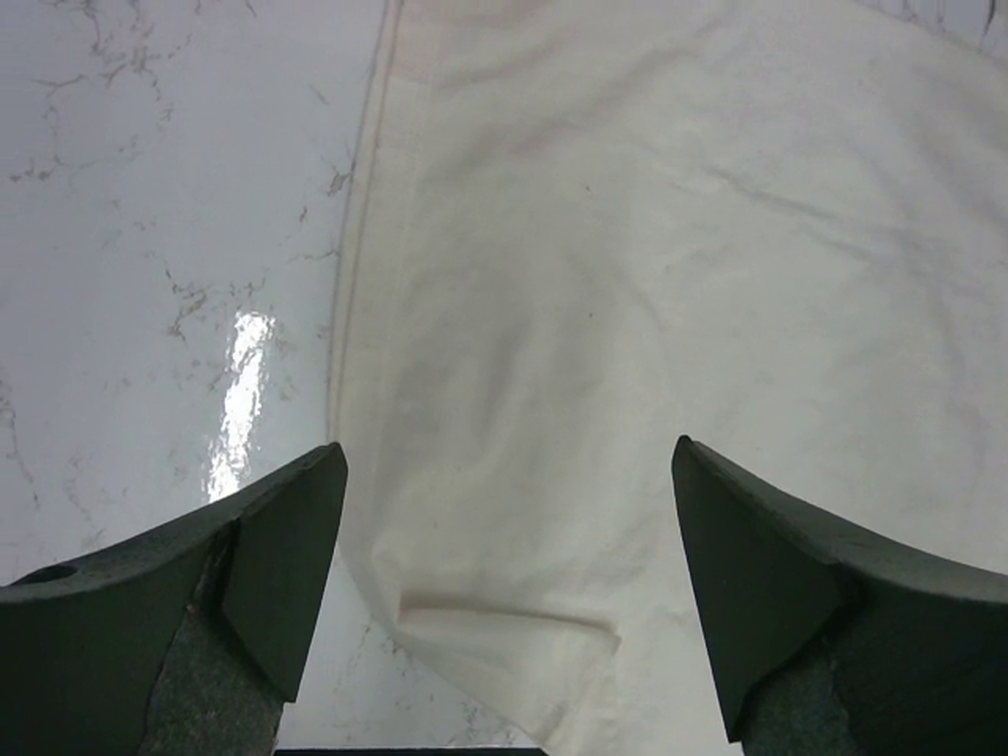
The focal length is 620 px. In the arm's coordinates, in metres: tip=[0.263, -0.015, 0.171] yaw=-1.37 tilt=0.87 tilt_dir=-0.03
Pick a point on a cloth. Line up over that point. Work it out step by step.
Cloth: at (646, 221)
Where the gripper would land: (422, 406)
Offset right in the image: about 0.121 m
Offset up in the image: about 0.097 m
Image right, in the arm's axes = (cos(yaw), sin(yaw)) = (cos(-1.37), sin(-1.37)) = (0.199, -0.980)
Image up, in the arm's axes = (-sin(yaw), cos(yaw)) = (0.980, 0.199)
Move = offset right * image right + offset up * image up = 0.121 * (0.199, -0.980) + 0.097 * (0.980, 0.199) = (0.119, -0.099) m
Goal = tip + move = (0.263, -0.015) + (0.119, -0.099) = (0.382, -0.114) m
Distance to move = sqrt(0.119^2 + (-0.099)^2) = 0.155 m
Lined up before the move (within 0.02 m)? 0.155 >= 0.02, so no
